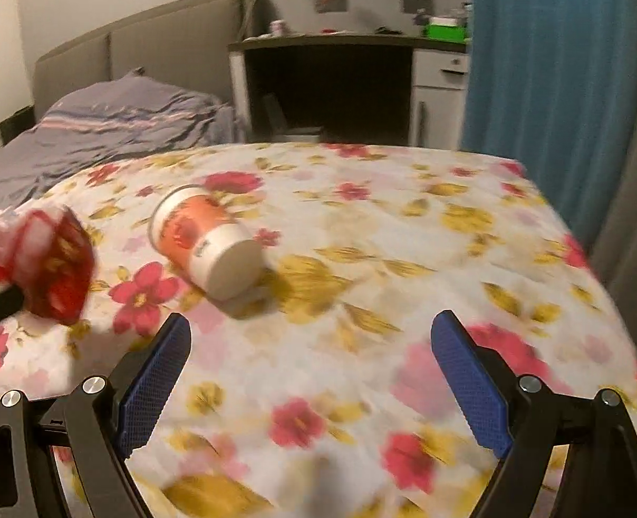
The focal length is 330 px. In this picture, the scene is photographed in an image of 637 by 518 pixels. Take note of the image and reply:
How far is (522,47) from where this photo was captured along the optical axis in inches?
21.76

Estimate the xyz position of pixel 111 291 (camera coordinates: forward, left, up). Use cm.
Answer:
(24.5, 18.1, -3.2)

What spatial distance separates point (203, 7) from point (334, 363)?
5.651 feet

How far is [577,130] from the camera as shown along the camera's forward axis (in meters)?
0.399

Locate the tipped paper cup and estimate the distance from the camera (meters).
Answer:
(206, 246), 0.211 meters

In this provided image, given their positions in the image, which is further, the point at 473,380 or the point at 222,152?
the point at 222,152

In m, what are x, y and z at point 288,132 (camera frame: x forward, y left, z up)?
(1.445, 0.141, 0.592)

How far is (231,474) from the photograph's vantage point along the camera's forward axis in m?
0.140

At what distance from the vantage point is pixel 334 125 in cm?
142.6

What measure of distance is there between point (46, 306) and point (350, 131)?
1.438 m

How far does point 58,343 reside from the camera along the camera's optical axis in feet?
0.645

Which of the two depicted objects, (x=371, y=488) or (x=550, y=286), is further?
(x=550, y=286)

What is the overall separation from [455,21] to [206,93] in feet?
3.985

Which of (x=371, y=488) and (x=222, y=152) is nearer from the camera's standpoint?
(x=371, y=488)

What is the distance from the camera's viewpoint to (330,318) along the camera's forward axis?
0.738ft

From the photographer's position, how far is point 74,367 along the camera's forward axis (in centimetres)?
18.2

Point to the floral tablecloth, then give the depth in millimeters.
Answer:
(417,256), 271 millimeters

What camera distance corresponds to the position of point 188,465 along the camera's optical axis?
0.466 ft

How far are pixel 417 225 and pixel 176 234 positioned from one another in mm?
219
